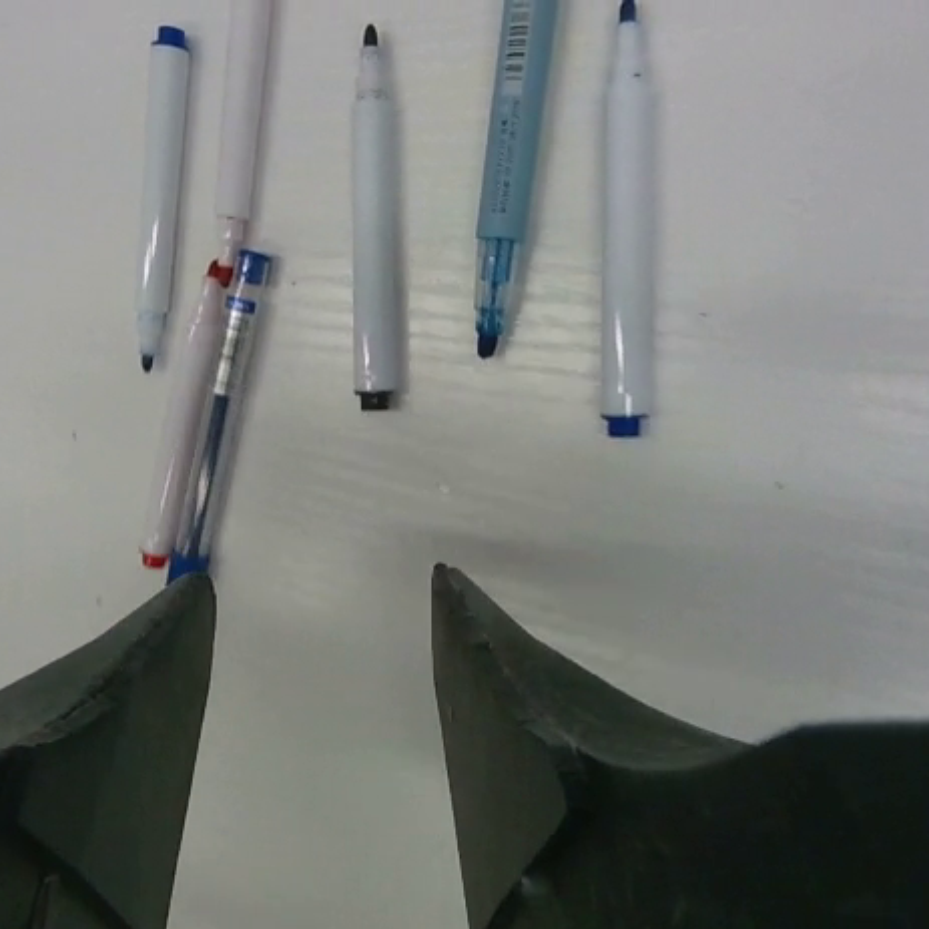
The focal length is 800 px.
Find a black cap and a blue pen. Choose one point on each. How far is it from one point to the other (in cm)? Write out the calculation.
Black cap: pixel (370, 400), depth ≈ 19.3 cm
Blue pen: pixel (520, 49), depth ≈ 16.1 cm
Difference in the image plane ≈ 7.5 cm
Depth difference = 19.3 − 16.1 = 3.2 cm
Distance = √(difference in the image plane² + depth difference²) = √(7.5² + 3.2²) = 8.2 cm
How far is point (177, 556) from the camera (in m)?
0.222
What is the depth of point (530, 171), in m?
0.168
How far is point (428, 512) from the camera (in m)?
0.194
